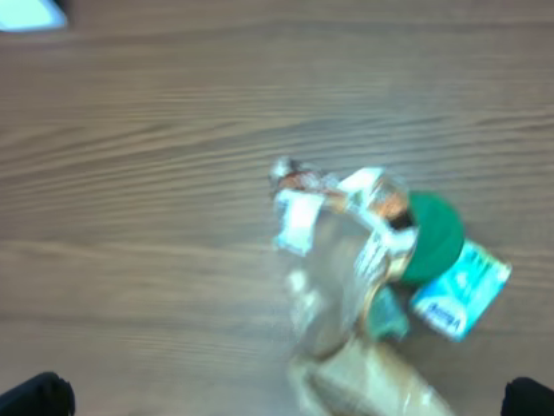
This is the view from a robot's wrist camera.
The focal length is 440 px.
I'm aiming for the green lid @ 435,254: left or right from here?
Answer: right
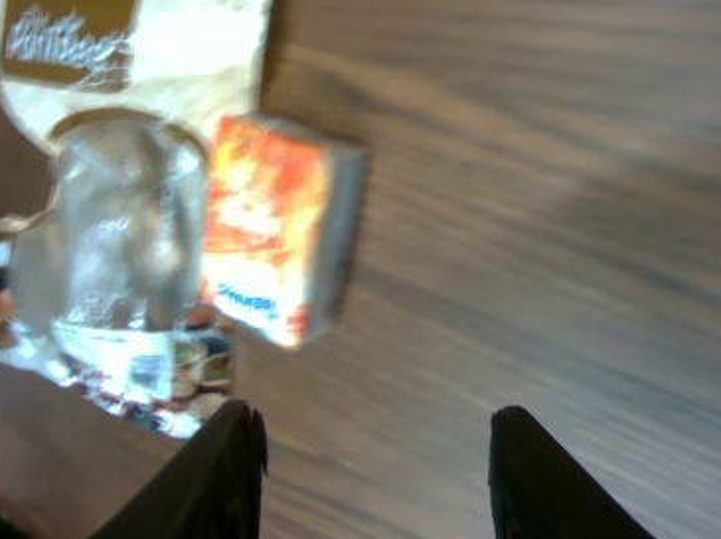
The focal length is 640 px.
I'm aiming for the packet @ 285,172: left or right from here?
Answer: left
